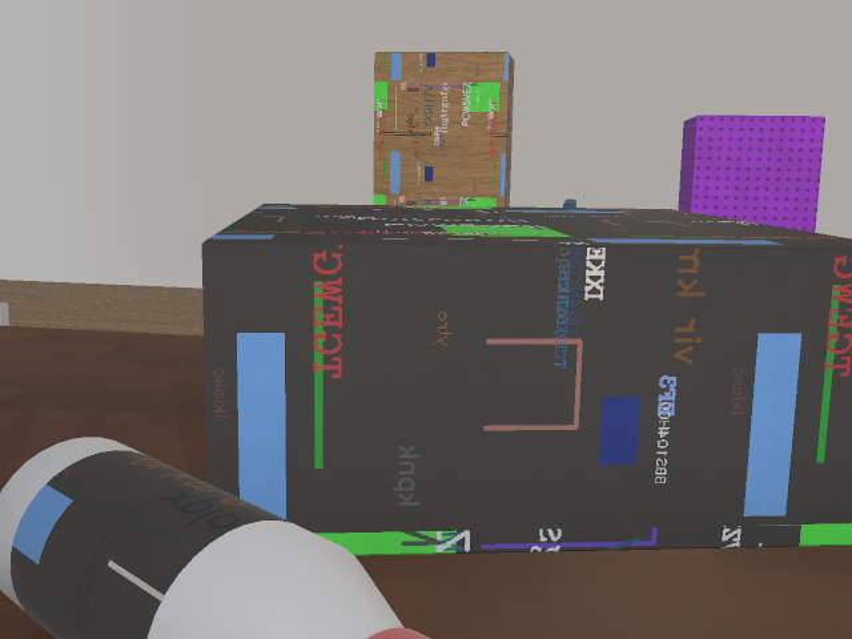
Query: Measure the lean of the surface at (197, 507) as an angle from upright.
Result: 85 degrees.
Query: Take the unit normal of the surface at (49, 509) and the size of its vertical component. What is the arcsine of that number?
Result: 43 degrees.
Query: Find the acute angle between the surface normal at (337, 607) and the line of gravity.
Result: 21 degrees.
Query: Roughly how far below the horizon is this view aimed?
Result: 10 degrees.
